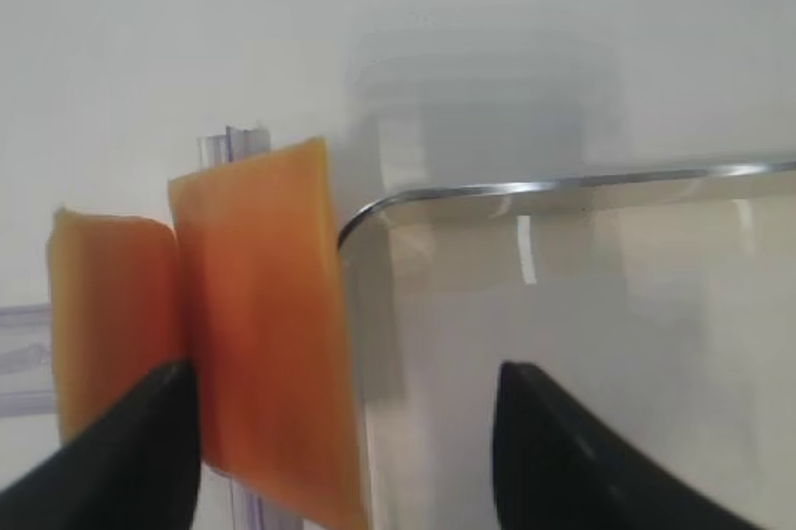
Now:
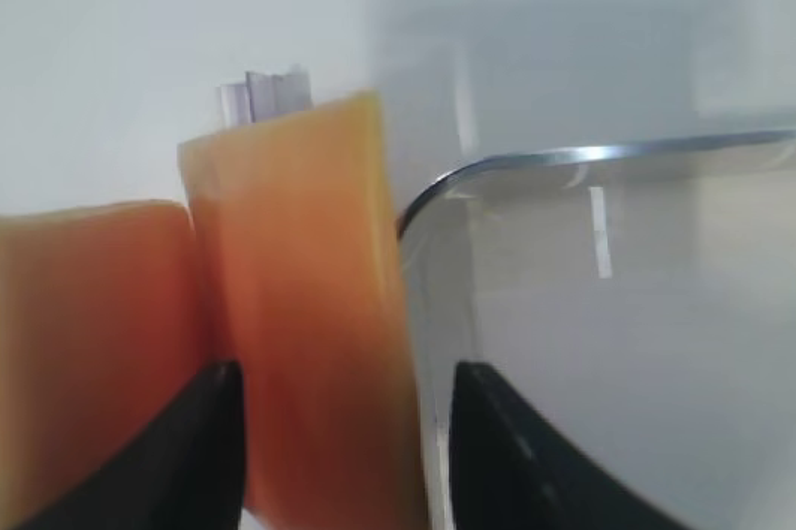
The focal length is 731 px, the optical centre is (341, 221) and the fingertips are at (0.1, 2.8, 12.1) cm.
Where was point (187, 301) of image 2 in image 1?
[172, 302]
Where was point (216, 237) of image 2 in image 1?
[197, 251]
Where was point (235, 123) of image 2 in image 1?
[212, 165]
